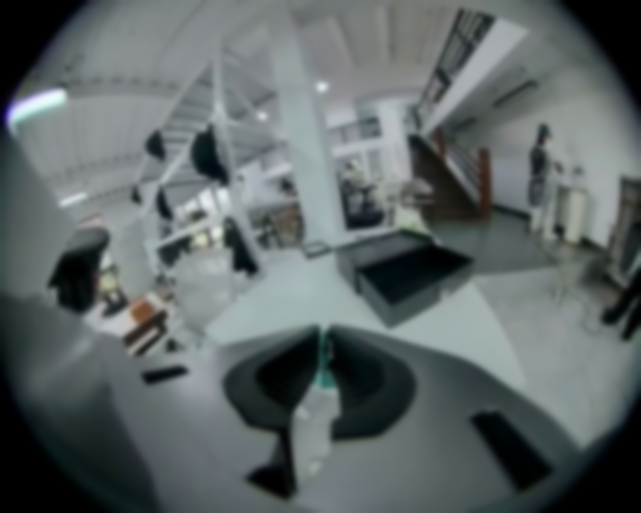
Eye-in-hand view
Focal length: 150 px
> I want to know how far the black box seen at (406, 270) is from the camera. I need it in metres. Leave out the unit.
0.346
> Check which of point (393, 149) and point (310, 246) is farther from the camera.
point (393, 149)
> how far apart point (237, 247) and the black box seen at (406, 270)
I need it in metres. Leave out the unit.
0.592
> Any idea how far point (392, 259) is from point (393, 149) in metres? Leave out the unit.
3.281
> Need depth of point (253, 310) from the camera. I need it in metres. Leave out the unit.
0.343
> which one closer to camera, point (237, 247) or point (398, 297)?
point (398, 297)
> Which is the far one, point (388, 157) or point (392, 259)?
point (388, 157)
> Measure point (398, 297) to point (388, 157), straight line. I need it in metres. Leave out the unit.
4.243
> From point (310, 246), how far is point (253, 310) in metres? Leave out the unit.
0.407
